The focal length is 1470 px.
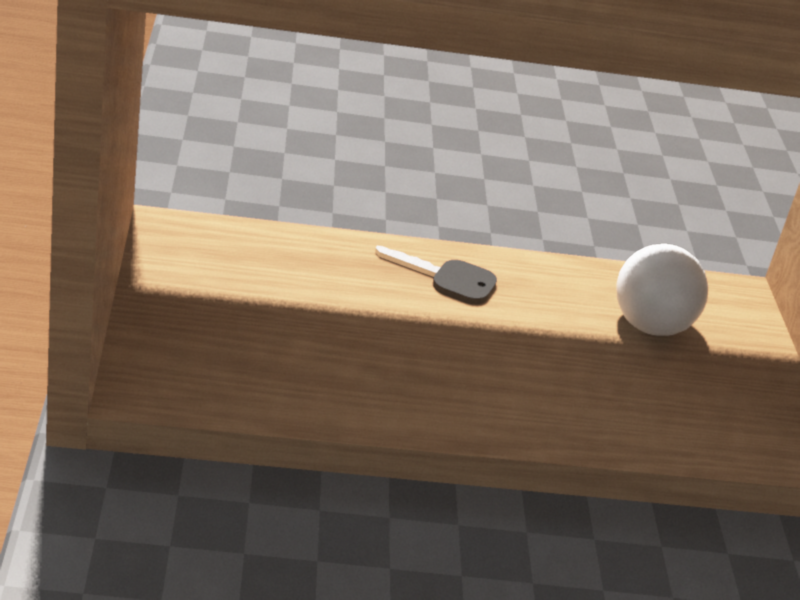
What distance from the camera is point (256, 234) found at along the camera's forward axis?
0.683 metres

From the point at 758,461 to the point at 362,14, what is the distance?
0.261 meters

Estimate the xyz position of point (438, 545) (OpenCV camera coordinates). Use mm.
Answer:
(15, 93, 557)

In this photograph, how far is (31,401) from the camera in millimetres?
1772

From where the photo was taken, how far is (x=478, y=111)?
85.4 centimetres

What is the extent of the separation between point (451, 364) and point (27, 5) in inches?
86.65

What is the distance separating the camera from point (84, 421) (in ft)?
1.840

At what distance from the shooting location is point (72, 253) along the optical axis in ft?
1.695

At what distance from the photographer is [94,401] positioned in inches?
22.42

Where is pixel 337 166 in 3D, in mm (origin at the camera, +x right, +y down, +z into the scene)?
(-33, -71, 777)

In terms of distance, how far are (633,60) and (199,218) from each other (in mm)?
270

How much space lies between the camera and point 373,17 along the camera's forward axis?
0.469 meters

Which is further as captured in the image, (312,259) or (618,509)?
(312,259)

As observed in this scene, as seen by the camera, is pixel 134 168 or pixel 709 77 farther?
pixel 134 168

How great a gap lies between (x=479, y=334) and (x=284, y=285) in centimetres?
8.9

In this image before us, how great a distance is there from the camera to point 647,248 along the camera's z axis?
657 millimetres

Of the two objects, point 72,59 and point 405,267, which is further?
point 405,267
